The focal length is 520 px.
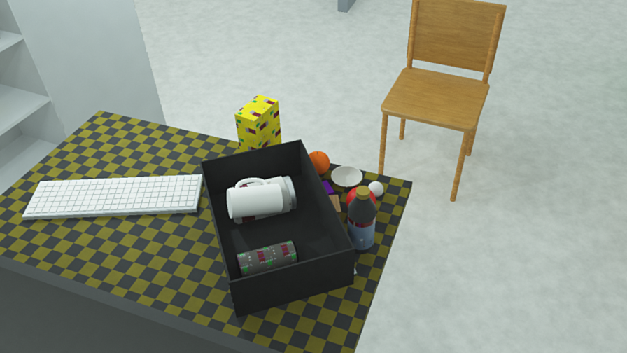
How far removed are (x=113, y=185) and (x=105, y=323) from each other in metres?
0.561

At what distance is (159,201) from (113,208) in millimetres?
115

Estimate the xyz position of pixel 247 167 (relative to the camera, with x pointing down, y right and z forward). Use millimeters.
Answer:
(-24, -168, 1319)

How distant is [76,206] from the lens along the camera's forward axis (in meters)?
1.309

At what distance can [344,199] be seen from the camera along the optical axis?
1325 millimetres

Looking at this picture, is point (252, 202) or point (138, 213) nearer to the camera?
point (252, 202)

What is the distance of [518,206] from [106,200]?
1972mm

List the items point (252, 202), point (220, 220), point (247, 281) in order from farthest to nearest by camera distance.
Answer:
point (220, 220) > point (252, 202) > point (247, 281)

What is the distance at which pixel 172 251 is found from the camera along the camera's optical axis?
1215 millimetres

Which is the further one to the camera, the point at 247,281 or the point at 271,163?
the point at 271,163

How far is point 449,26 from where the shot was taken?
2434mm

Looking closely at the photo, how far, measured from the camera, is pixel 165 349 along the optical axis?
0.859 m

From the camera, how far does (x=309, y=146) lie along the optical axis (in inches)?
115.66

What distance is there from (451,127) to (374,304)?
84.3 centimetres

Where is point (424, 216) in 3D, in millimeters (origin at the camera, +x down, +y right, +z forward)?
(195, 538, 2517)

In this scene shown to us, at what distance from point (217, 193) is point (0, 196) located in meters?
0.577

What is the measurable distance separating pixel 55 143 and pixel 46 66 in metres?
0.448

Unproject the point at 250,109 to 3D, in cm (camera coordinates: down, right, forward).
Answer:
(-16.9, -15.8, 131.2)

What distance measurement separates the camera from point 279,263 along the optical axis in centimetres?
113.5

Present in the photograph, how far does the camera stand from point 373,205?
1120 millimetres

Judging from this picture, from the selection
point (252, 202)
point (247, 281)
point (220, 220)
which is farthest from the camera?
point (220, 220)

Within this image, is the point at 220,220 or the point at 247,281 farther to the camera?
the point at 220,220

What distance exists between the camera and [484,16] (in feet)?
7.673
